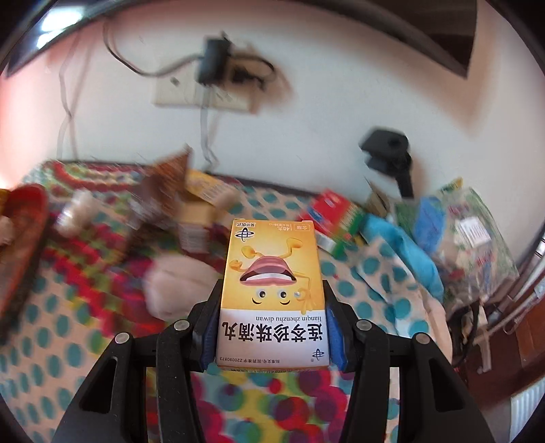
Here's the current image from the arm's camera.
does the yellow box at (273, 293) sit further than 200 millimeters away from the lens No
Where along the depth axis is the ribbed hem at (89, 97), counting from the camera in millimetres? Ribbed hem not visible
